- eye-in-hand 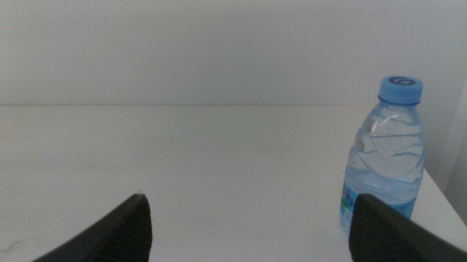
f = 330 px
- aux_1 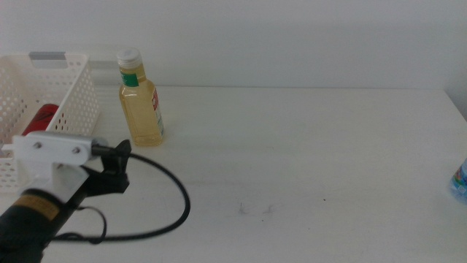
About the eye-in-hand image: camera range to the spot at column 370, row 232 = 10 cm
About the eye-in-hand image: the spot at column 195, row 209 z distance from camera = 37 cm
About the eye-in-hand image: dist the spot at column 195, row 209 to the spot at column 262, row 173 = 10 cm
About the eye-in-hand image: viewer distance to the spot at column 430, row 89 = 60 cm
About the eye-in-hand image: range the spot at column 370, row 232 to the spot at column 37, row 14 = 67 cm
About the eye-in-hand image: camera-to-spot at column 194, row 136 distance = 52 cm
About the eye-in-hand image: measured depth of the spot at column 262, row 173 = 43 cm
